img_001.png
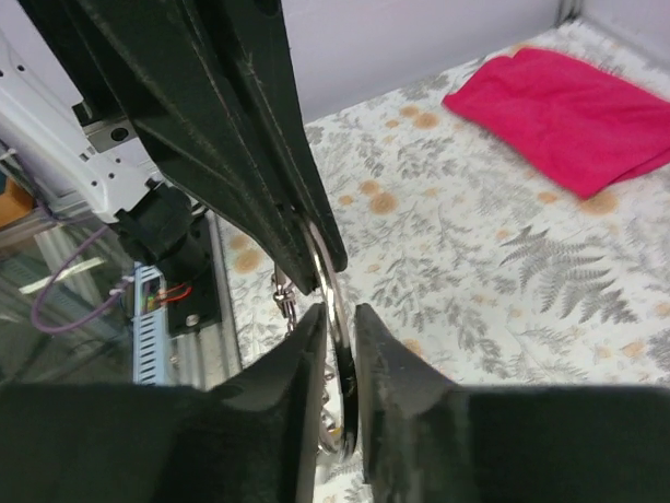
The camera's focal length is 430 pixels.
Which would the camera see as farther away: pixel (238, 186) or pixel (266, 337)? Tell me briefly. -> Pixel (266, 337), by depth.
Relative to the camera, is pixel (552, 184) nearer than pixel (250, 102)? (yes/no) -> no
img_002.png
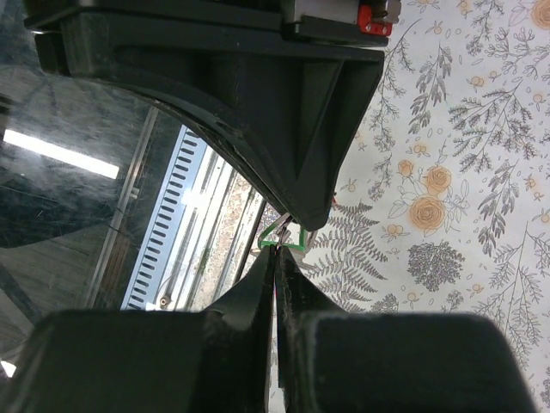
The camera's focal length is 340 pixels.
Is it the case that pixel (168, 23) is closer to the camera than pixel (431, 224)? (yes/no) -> yes
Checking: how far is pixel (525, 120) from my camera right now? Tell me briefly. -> 0.374 m or so.
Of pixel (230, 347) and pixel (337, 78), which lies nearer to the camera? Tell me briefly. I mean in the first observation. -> Pretty sure it's pixel (230, 347).
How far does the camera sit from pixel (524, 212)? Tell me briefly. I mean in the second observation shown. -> About 0.373 m from the camera.
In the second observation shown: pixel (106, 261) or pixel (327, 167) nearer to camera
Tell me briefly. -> Pixel (327, 167) is in front.
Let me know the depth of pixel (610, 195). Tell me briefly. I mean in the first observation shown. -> It's 0.513 m away.
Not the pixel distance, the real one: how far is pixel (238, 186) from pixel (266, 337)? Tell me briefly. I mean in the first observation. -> I'd say 0.407 m.
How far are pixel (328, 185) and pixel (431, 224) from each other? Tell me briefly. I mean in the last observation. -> 0.281 m or so.
